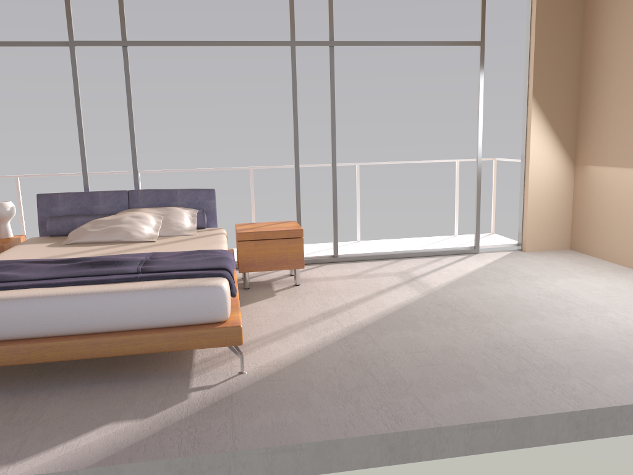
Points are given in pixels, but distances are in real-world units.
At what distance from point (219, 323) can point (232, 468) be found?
3.33ft

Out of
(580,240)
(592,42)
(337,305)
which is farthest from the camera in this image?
(580,240)

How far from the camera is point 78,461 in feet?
8.15

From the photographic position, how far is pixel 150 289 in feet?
10.7

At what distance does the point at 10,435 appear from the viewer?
2.72 meters

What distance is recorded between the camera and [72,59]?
5450 millimetres

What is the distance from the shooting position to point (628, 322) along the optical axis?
4.08m

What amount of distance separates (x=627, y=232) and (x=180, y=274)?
4.65 meters

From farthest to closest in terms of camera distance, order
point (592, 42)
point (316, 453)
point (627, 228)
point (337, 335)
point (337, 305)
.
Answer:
point (592, 42) → point (627, 228) → point (337, 305) → point (337, 335) → point (316, 453)

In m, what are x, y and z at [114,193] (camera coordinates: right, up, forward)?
(-1.97, 0.43, 5.34)

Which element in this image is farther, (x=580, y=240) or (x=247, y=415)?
(x=580, y=240)

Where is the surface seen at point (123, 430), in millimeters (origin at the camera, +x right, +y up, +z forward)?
(-966, -966, 2741)

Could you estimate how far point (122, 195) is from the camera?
5.35 meters

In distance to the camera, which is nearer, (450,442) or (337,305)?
(450,442)

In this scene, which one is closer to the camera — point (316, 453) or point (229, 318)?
point (316, 453)

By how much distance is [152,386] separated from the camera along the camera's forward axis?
322 cm

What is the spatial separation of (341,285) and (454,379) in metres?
2.21

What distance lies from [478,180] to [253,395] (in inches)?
169

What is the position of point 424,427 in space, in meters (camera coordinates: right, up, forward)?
(0.53, -0.93, 2.70)

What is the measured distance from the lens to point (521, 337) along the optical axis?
3841 mm

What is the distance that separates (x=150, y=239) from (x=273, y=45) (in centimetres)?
247

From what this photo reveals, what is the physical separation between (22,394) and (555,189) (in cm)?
578

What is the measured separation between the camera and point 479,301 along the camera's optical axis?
4.69m
